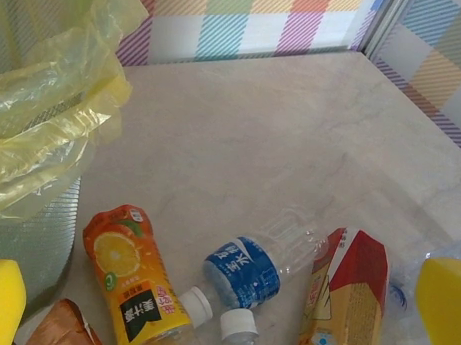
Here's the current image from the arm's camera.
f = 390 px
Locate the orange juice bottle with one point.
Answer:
(127, 275)
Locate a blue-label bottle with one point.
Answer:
(252, 269)
